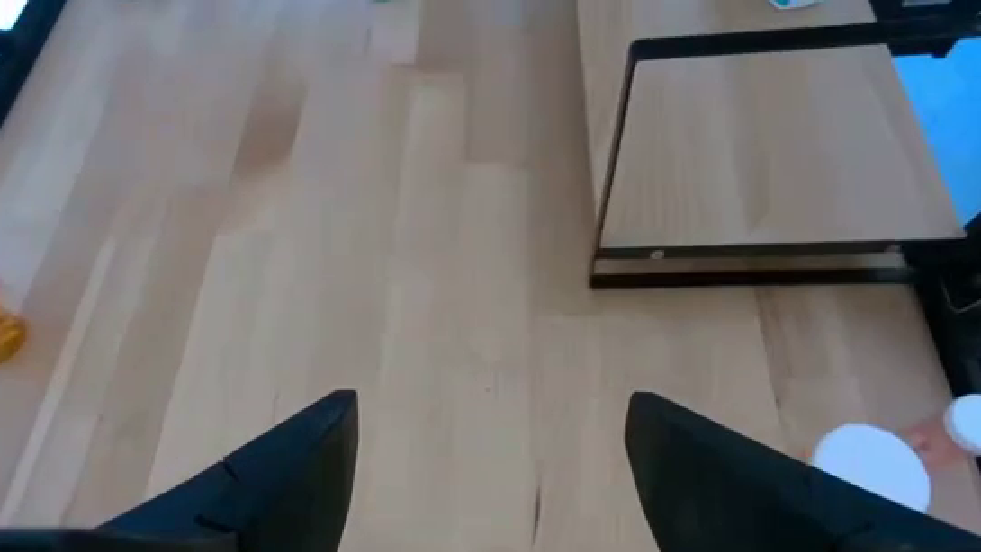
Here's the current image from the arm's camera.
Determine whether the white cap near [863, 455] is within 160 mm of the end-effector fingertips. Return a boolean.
False
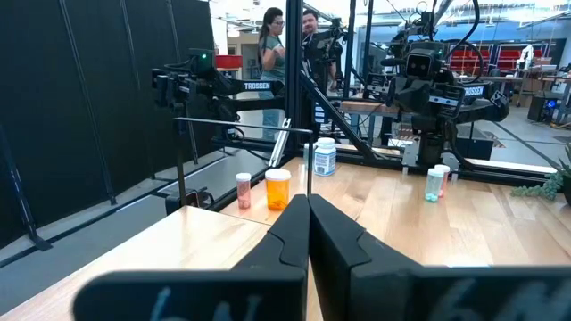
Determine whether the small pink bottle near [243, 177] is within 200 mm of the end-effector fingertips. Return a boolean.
False
